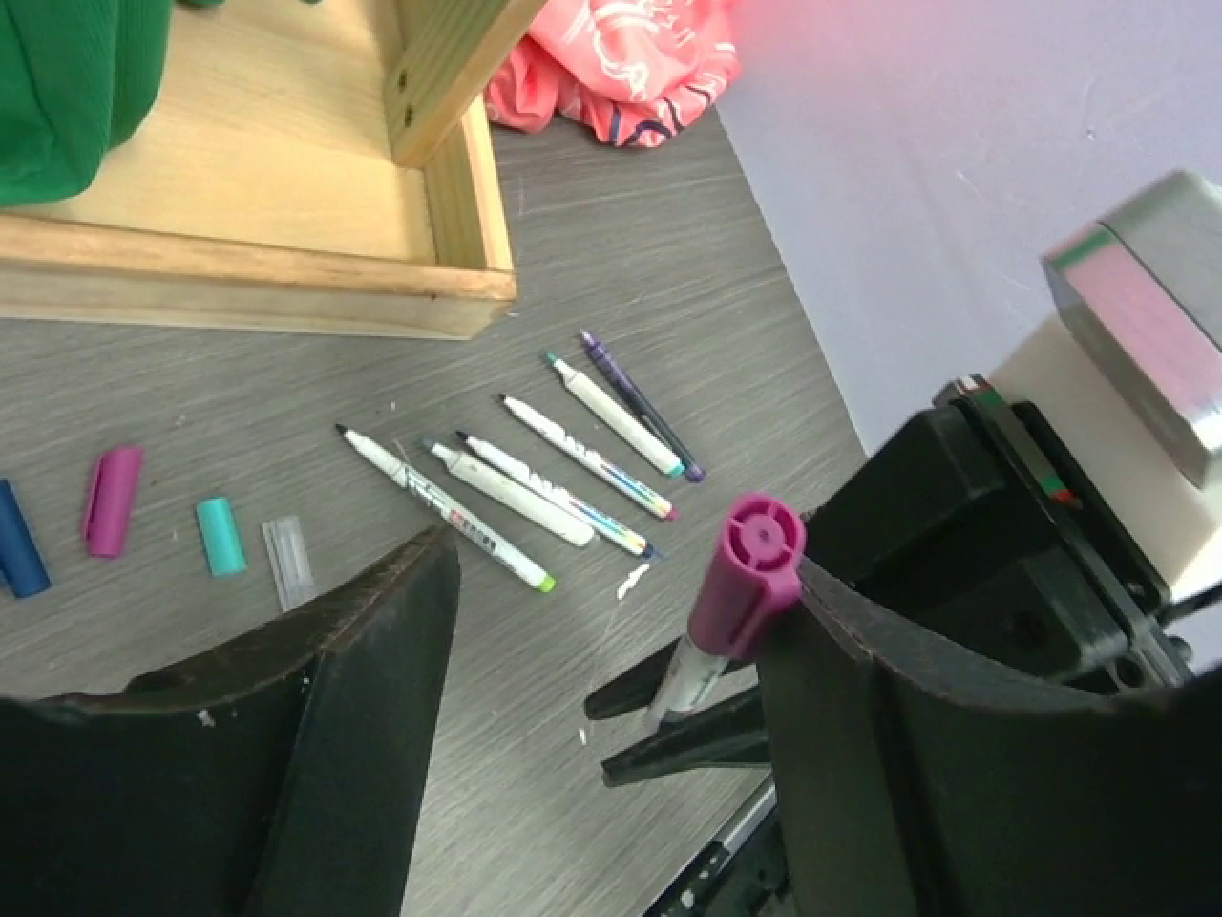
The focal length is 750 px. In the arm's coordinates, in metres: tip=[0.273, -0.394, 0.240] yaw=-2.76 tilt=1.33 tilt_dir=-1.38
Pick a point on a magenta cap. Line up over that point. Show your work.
Magenta cap: pixel (753, 583)
Going straight down, the gripper lands at: (279, 652)
Gap right in the picture ≈ -0.008 m (measured parallel to the ground, though from here the point appears right of the landing spot)
Gap up in the picture ≈ -0.017 m (measured parallel to the ground, though from here the point appears above the landing spot)
Picture right, in the arm's axes = (cos(yaw), sin(yaw)) = (cos(-2.76), sin(-2.76)) = (-0.928, -0.372)
Picture up, in the arm's axes = (-sin(yaw), cos(yaw)) = (0.372, -0.928)
Move = gap right · picture right + gap up · picture up = -0.008 · (-0.928, -0.372) + (-0.017) · (0.372, -0.928) = (0.001, 0.019) m
Target = tip + move = (0.273, -0.394) + (0.001, 0.019) = (0.274, -0.375) m
Length of the move = √(0.001² + 0.019²) = 0.019 m
Lined up before the move (within 0.02 m)? 0.019 < 0.02, so yes
